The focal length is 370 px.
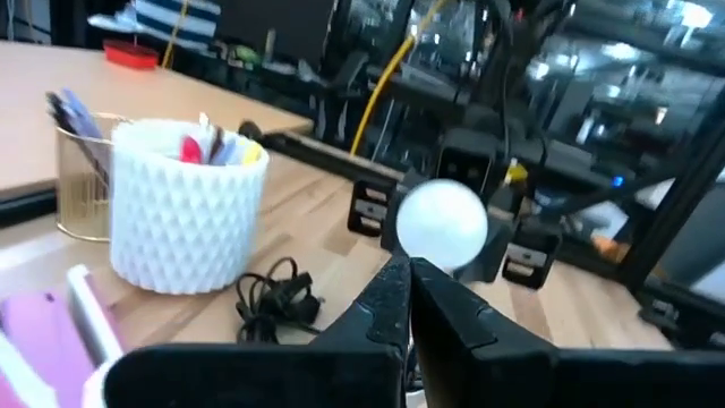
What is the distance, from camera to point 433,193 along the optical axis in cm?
24.1

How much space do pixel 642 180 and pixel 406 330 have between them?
69.4cm

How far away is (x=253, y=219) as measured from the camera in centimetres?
33.5

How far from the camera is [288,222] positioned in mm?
494

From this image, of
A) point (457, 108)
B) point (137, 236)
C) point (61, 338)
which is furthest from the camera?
point (457, 108)

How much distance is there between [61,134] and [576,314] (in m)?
0.615

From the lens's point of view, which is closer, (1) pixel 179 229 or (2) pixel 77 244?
(1) pixel 179 229

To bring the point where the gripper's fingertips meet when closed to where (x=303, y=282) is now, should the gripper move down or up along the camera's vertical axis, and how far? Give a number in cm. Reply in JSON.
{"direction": "down", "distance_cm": 5.1}

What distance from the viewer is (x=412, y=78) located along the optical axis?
1.166 metres

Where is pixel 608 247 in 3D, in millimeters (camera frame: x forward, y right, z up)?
(676, 453, -73)

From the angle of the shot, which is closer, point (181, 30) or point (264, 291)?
point (264, 291)

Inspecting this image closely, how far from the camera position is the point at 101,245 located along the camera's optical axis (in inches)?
13.44

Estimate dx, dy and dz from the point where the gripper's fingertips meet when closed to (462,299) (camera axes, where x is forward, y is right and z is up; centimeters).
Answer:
(-3.5, 1.0, 0.0)

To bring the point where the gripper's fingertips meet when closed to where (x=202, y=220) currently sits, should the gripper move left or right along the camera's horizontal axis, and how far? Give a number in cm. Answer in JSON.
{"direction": "left", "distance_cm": 13.6}

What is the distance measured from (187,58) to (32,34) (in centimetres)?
333.6

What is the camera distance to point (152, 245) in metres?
0.277

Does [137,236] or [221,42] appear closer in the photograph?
[137,236]

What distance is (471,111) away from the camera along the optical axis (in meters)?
0.371

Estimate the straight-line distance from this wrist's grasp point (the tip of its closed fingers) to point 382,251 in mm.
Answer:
392

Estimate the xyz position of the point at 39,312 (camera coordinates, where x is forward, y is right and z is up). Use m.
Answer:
(0.225, -0.204, -0.065)

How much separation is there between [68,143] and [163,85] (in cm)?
80.8

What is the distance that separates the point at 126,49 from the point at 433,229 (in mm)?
1337

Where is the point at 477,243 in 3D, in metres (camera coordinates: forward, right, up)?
(0.243, 0.074, -0.023)

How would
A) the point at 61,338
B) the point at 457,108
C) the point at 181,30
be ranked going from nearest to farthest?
the point at 61,338 → the point at 457,108 → the point at 181,30

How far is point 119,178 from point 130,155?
0.92 inches

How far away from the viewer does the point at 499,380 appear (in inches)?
1.89

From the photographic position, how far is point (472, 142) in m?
0.321
